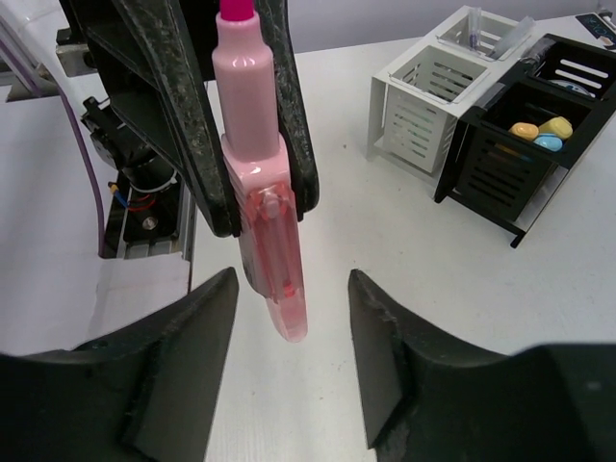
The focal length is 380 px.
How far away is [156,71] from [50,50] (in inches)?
14.65

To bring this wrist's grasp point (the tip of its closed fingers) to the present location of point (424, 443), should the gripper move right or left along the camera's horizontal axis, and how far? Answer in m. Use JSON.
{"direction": "right", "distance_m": 0.026}

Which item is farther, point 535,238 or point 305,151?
point 535,238

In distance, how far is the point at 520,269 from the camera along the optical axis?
0.410 metres

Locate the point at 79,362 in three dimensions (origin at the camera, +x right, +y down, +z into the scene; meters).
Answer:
(-0.029, 0.016, 0.048)

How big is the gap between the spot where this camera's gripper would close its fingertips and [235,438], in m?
0.264

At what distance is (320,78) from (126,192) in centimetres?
35.9

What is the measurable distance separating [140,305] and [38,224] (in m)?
0.219

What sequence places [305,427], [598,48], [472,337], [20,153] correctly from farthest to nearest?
[20,153], [598,48], [472,337], [305,427]

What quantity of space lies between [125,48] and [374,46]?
2.161ft

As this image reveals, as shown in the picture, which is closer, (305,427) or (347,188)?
(305,427)

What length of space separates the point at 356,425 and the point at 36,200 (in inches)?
20.75

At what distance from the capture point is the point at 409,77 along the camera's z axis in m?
0.441

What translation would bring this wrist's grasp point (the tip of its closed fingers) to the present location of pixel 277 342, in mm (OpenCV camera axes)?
(-25, 92, 240)

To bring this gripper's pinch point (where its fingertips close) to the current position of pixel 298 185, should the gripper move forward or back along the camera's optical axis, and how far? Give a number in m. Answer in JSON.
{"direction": "back", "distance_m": 0.060}

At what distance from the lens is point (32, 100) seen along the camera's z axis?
0.671 meters

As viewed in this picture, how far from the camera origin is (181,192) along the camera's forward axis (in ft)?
1.627

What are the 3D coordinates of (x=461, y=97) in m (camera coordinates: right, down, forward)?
(0.154, -0.140, 0.377)

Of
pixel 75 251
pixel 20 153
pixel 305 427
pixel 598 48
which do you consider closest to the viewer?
pixel 305 427

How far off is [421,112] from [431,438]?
0.391 m

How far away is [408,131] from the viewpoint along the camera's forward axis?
44.1 cm

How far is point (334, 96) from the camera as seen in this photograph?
602 mm

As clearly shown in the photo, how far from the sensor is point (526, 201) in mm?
381

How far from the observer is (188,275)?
0.440m

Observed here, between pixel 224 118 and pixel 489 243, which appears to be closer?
pixel 224 118

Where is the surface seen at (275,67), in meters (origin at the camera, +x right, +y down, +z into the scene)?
(-0.007, -0.038, 0.085)

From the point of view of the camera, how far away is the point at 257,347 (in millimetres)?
387
